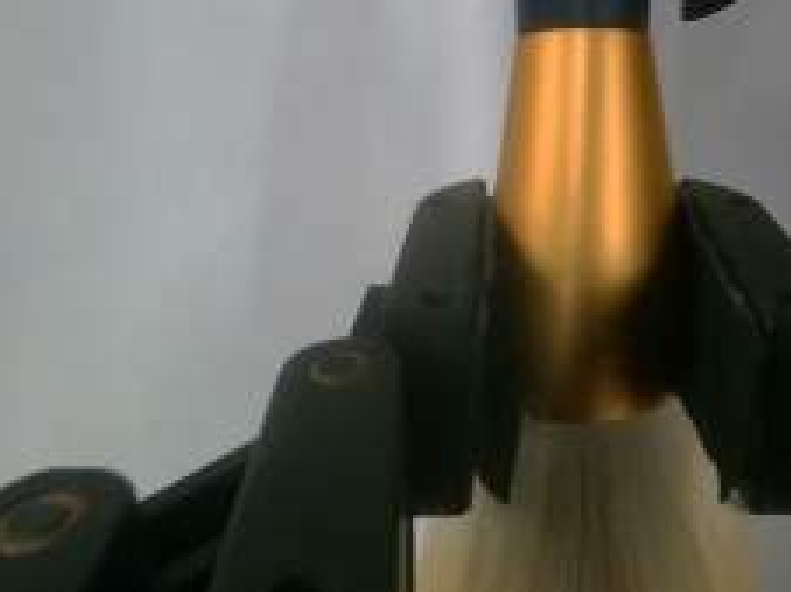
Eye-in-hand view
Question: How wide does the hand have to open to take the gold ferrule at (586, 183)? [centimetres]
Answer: 1.9 centimetres.

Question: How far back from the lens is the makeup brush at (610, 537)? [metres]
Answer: 0.077 metres.

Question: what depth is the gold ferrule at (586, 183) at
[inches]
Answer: 3.2 inches.

